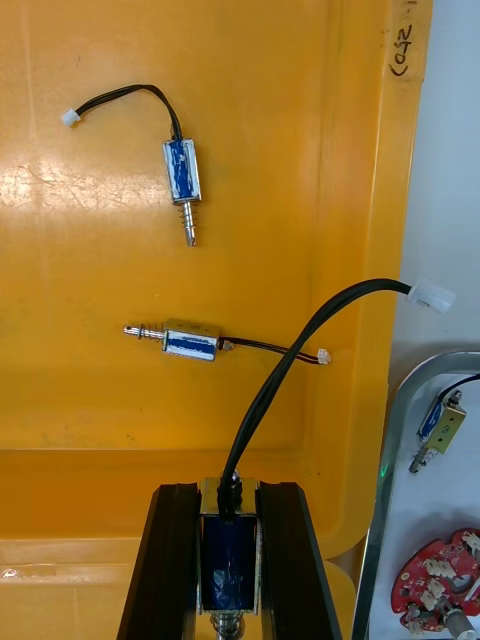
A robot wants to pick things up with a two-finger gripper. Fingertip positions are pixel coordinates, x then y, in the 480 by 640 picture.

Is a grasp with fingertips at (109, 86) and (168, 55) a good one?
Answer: No

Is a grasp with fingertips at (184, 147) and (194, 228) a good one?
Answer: No

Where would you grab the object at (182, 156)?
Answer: [[144, 174], [217, 151]]

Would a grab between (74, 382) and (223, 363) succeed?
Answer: No

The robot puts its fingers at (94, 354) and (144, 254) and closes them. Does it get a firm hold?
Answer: No

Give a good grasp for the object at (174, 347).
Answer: [[178, 369], [182, 302]]

